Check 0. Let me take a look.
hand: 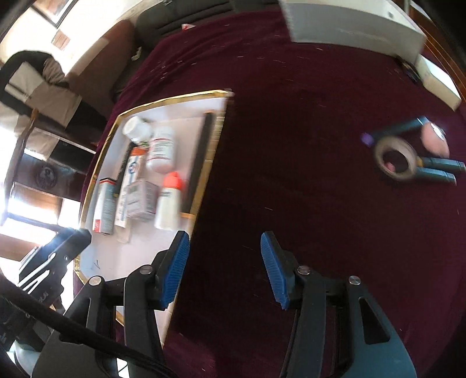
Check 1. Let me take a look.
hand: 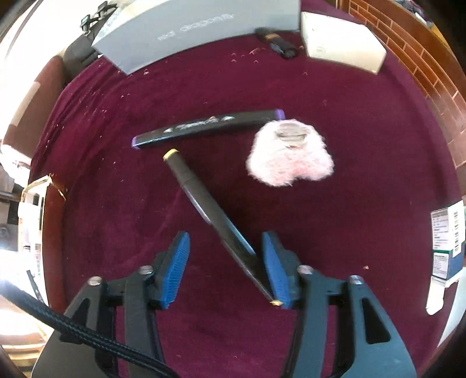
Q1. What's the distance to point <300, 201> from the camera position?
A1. around 0.130 m

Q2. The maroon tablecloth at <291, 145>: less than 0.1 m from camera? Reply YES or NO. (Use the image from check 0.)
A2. NO

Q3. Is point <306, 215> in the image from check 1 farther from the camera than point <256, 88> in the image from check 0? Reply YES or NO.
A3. NO

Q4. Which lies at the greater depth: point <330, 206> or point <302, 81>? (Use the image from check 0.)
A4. point <302, 81>

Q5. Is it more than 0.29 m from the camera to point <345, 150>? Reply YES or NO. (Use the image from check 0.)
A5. NO

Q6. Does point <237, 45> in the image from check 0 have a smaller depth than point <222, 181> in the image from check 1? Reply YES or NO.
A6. NO

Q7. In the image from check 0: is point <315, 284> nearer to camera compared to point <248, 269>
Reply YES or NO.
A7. YES

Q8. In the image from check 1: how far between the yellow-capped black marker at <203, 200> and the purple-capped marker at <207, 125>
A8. around 0.063 m

